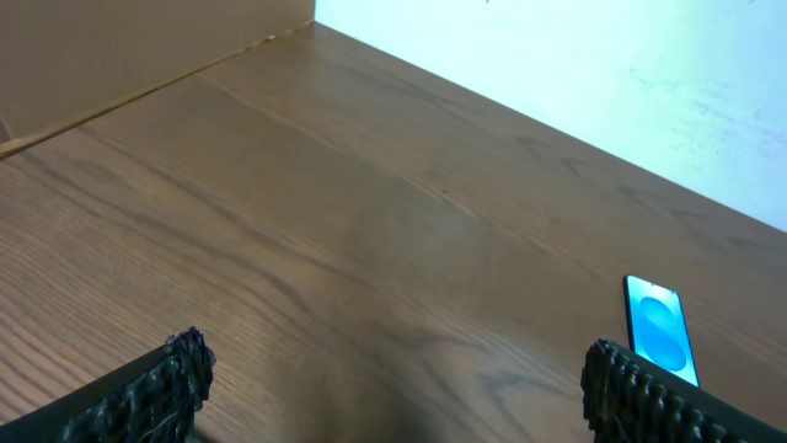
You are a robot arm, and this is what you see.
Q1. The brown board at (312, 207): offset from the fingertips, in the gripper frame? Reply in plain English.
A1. It's 105 millimetres left, 133 millimetres down and 388 millimetres forward in the gripper's frame.

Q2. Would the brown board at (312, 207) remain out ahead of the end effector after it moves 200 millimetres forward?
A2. Yes.

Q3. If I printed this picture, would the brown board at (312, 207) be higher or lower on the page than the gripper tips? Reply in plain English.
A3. In the picture, the brown board at (312, 207) appears higher than the gripper tips.

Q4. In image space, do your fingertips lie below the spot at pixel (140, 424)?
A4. No.

